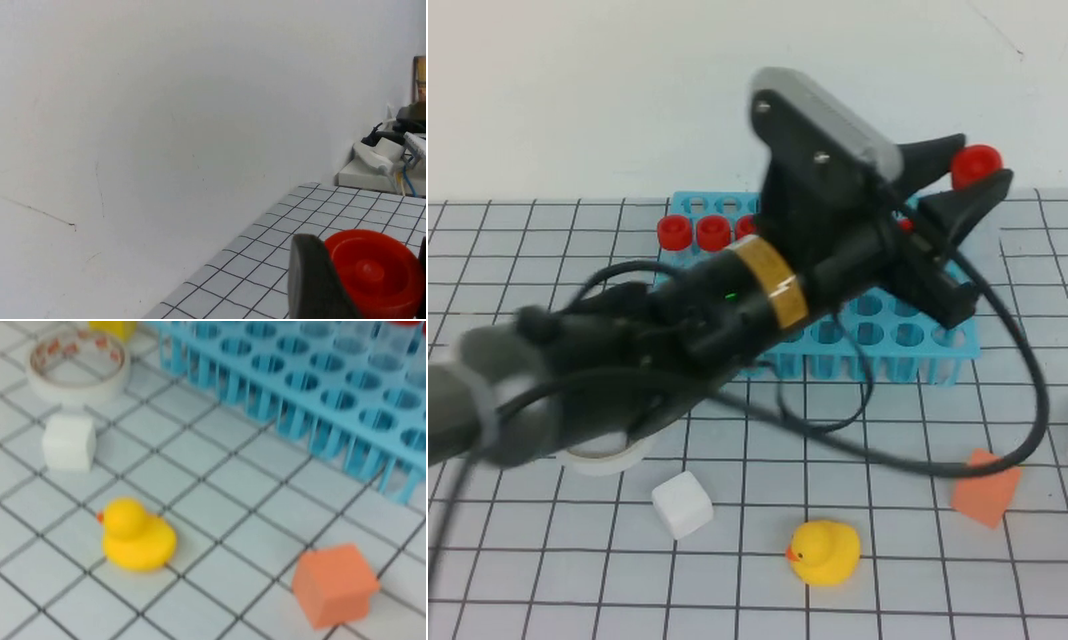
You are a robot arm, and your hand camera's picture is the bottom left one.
Side to side, the width of the orange cube located at [333, 584] is about 2.0 inches.
